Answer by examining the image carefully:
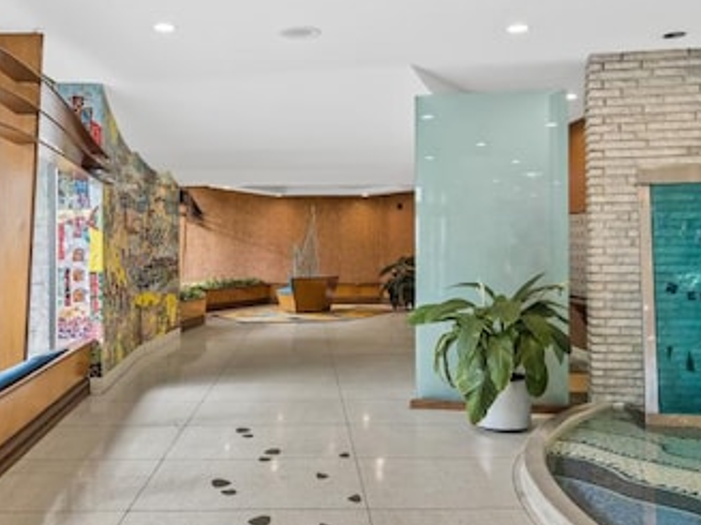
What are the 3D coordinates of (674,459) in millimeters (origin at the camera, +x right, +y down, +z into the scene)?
(2117, 1296, 4305)

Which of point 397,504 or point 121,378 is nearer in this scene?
point 397,504

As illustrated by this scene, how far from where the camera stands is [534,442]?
180 inches

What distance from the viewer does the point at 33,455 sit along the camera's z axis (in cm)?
437

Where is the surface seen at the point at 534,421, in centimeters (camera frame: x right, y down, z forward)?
(153, 133, 542)

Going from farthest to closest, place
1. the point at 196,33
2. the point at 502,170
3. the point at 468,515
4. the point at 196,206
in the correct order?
the point at 196,206 → the point at 502,170 → the point at 196,33 → the point at 468,515

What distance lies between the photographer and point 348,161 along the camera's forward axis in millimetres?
10144

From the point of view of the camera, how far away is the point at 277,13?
177 inches

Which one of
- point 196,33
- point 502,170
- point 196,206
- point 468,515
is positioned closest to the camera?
point 468,515

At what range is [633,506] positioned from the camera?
3488mm

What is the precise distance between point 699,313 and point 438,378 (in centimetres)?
222

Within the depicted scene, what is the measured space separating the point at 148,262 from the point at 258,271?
8.93 metres

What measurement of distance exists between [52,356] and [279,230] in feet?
41.0

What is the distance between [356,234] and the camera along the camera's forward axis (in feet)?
59.4

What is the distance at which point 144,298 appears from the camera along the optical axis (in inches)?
332

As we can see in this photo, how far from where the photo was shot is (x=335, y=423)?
5321mm

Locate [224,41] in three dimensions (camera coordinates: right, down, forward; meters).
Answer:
(-1.02, -1.77, 5.06)

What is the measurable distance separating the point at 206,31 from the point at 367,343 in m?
6.12

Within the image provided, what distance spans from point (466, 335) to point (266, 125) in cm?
406

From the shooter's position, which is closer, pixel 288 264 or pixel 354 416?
pixel 354 416

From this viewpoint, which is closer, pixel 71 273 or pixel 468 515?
pixel 468 515

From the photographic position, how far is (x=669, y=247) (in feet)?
17.5

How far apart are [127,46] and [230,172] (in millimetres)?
5720
